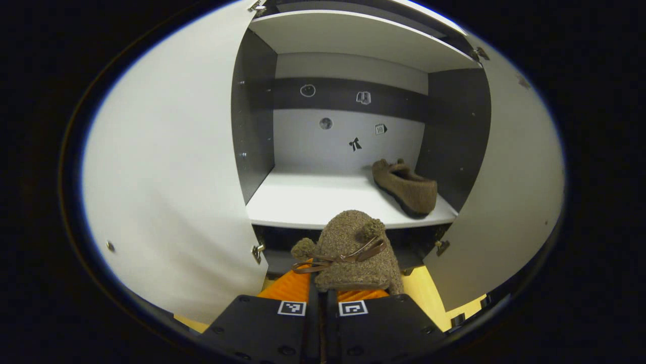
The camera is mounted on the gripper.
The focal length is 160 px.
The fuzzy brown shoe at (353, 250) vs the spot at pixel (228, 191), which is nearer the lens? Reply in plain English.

Of the spot at pixel (228, 191) and the fuzzy brown shoe at (353, 250), the one nearer the lens is the fuzzy brown shoe at (353, 250).

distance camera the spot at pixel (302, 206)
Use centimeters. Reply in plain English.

The spot at pixel (302, 206) is at a depth of 30.9 cm.

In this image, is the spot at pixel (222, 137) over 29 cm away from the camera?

no

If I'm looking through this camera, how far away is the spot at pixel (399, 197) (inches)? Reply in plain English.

The range from the camera to the spot at pixel (399, 197) is 12.3 in.

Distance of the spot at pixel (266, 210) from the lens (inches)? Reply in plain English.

The range from the camera to the spot at pixel (266, 210) is 11.4 in.

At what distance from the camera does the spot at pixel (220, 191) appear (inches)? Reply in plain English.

From the viewpoint of this photo, the spot at pixel (220, 191) is 7.2 in away.

